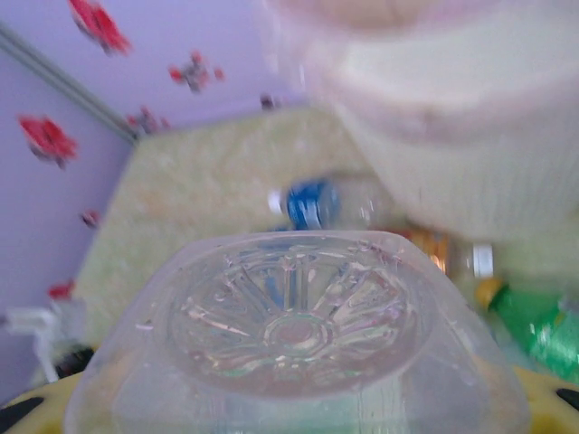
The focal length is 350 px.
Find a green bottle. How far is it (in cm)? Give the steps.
Pixel: (541, 320)
Edge pixels: (520, 346), (556, 293)
Size in pixels = sqrt((556 - 520)^2 + (346 - 293)^2) = 64 px
True size: about 5.4 cm
Distance = focal length * true size / size in pixels = 350 * 5.4 / 64 = 29.5 cm
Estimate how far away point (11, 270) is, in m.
0.67
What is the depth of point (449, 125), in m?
0.19
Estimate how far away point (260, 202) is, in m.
0.56
